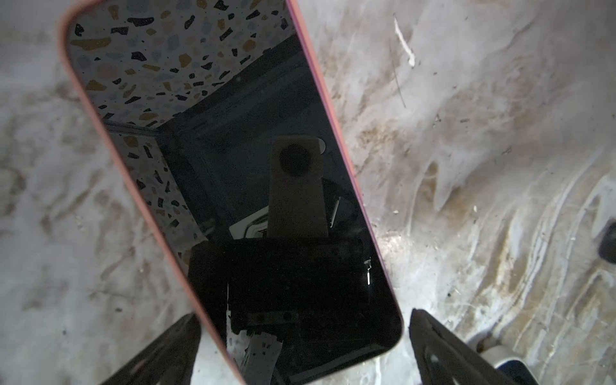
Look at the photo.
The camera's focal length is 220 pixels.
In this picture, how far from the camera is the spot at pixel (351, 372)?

11.1 cm

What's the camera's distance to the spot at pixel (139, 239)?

8.8 cm

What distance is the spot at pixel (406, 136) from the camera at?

9.4 cm

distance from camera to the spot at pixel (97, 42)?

7.0 cm

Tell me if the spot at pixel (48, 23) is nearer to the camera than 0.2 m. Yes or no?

yes

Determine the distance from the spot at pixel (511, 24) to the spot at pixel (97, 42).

15.6 cm

